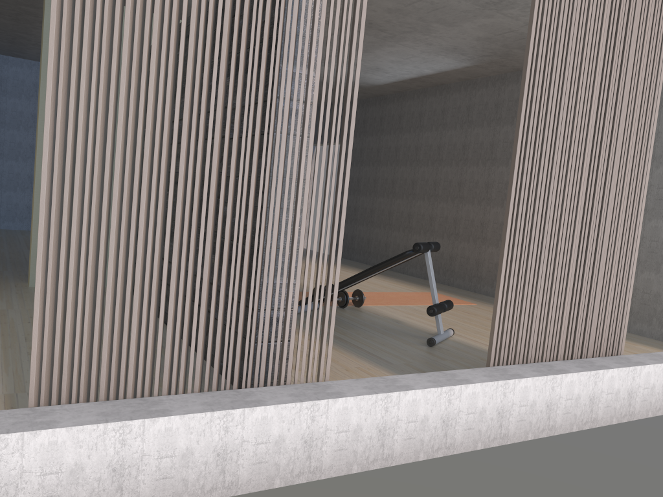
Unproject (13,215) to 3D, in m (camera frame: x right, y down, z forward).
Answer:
(-5.22, -0.54, 9.44)

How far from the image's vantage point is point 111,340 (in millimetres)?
1939

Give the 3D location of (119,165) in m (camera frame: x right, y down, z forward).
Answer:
(-0.68, -0.27, 1.85)

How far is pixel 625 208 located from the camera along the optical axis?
3247 millimetres

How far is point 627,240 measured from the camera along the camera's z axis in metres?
3.32

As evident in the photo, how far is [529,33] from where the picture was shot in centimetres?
274

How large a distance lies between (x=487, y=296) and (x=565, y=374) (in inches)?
175

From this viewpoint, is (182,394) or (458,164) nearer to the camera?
(182,394)

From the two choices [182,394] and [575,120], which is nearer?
[182,394]

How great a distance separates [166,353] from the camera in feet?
6.60

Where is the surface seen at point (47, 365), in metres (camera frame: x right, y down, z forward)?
(-0.90, 0.37, 1.83)

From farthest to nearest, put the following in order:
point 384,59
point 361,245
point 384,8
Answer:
point 361,245
point 384,59
point 384,8

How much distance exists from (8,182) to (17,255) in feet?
10.8

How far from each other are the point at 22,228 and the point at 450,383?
9070 mm

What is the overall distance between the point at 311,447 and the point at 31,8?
629cm

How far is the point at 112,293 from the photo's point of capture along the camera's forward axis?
6.23 feet

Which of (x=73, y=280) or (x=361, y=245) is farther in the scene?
(x=361, y=245)

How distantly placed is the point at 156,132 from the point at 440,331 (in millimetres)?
3036

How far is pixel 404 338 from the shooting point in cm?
441

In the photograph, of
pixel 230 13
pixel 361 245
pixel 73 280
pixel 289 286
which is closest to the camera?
pixel 73 280

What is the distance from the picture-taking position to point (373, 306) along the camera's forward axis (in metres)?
5.66

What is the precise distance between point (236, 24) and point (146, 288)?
96cm

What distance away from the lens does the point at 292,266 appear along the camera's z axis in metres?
2.22
